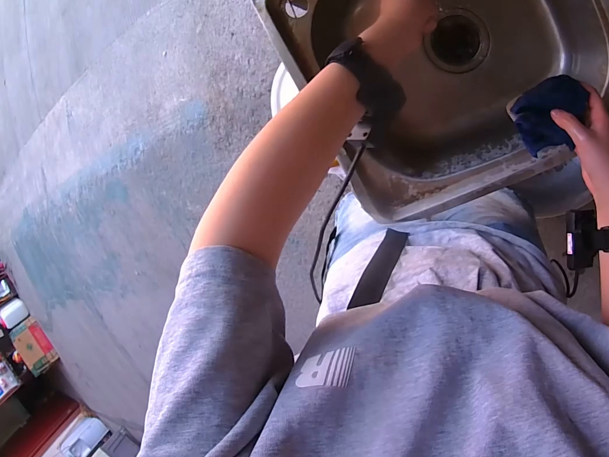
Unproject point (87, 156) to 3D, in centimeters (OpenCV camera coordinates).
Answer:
(-140.3, -38.7, 194.9)

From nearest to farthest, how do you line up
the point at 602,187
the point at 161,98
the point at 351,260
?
the point at 602,187
the point at 351,260
the point at 161,98

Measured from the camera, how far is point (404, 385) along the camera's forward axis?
0.197m

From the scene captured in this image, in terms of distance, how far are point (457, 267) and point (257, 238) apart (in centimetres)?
23.8

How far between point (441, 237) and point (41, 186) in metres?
3.164

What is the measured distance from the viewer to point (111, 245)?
209.2 centimetres

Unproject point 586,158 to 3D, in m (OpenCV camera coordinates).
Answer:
(0.278, -0.062, 0.272)

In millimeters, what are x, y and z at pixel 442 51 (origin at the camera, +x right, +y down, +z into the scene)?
(221, -290, 508)

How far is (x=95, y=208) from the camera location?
2042 millimetres

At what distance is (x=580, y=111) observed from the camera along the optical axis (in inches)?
10.97

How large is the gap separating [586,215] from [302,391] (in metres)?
0.344

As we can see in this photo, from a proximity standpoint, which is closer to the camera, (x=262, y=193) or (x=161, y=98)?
(x=262, y=193)

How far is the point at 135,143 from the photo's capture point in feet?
5.651

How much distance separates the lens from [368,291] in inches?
15.65

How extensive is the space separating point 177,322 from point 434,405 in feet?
0.519

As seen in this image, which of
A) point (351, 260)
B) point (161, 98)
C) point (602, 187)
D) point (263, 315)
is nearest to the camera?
point (263, 315)

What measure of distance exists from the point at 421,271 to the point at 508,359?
0.203m

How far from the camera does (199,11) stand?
4.585ft

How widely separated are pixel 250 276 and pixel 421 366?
4.76 inches

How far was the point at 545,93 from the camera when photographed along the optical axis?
29.7cm

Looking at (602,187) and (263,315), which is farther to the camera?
(602,187)

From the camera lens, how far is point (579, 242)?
30.5cm

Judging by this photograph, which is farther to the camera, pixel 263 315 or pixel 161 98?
pixel 161 98
